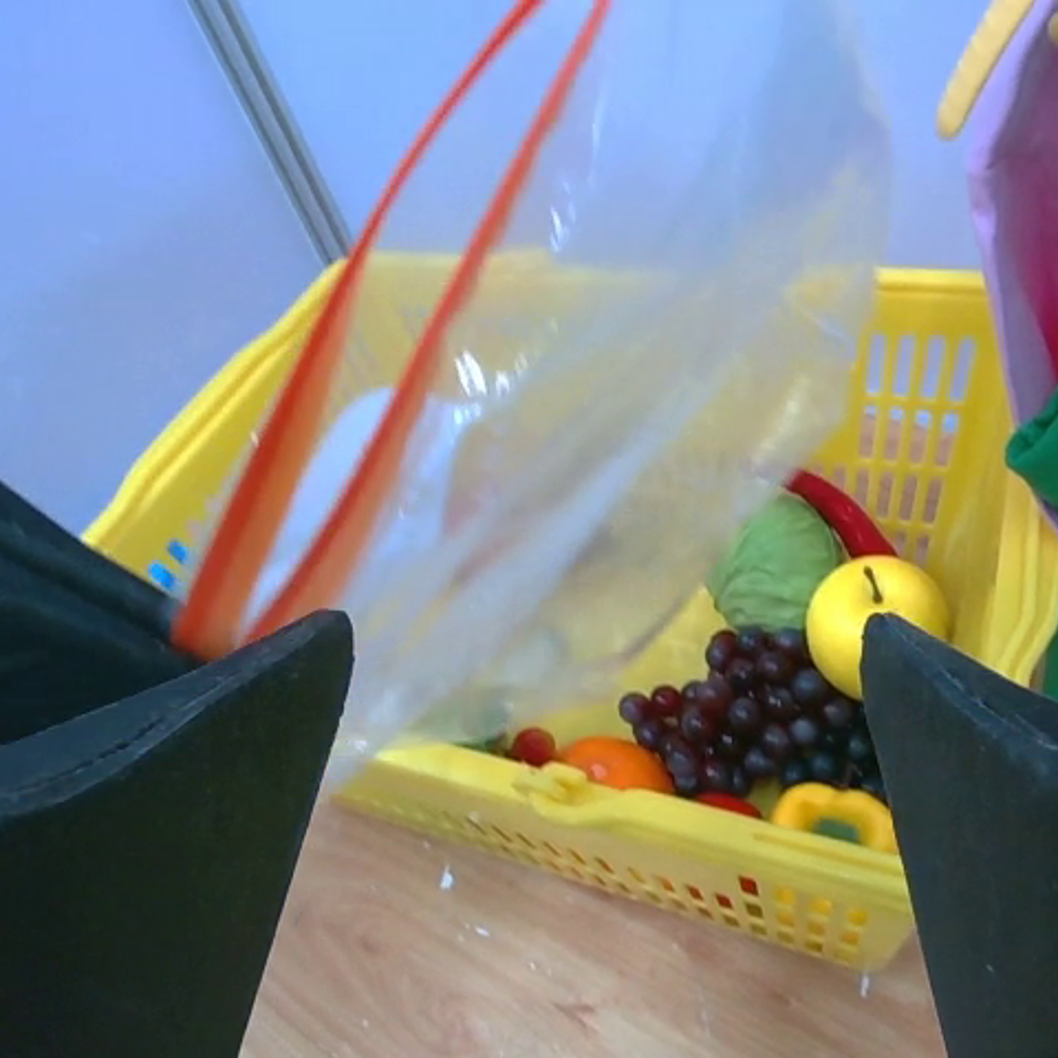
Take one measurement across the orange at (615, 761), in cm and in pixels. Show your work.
Physical size ≈ 6.2 cm
Opposite edges: (569, 746), (669, 780)
Size in pixels = √((669 − 569)² + (780 − 746)²) = 106 px
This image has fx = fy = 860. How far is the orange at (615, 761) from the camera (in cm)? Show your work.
Depth = focal length × physical size ÷ size in pixels = 860 × 6.2 ÷ 106 = 50.3 cm
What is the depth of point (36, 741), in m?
0.09
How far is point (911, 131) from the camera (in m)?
0.56
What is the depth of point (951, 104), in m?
0.22
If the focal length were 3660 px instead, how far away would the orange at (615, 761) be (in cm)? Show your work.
Depth = focal length × physical size ÷ size in pixels = 3660 × 6.2 ÷ 106 = 214.1 cm
